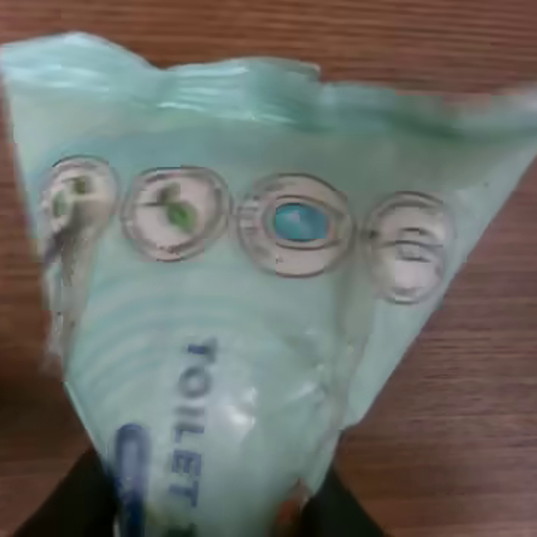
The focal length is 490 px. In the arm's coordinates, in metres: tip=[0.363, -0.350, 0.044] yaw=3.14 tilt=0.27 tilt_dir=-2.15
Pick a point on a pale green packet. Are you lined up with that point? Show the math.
Pale green packet: pixel (272, 321)
Going straight down, the gripper lands at: (176, 340)
Error right in the picture ≈ 0.012 m
Error up in the picture ≈ 0.026 m
Picture right, in the arm's axes = (cos(yaw), sin(yaw)) = (cos(3.14), sin(3.14)) = (-1.000, 0.002)
Picture up, in the arm's axes = (-sin(yaw), cos(yaw)) = (-0.002, -1.000)
Move = error right × picture right + error up × picture up = 0.012 × (-1.000, 0.002) + 0.026 × (-0.002, -1.000) = (-0.012, -0.026) m
Goal = tip + move = (0.363, -0.350) + (-0.012, -0.026) = (0.351, -0.376) m
Distance to move = √((-0.012)² + (-0.026)²) = 0.029 m
Lined up (within 0.02 m)? 0.029 ≥ 0.02, so no
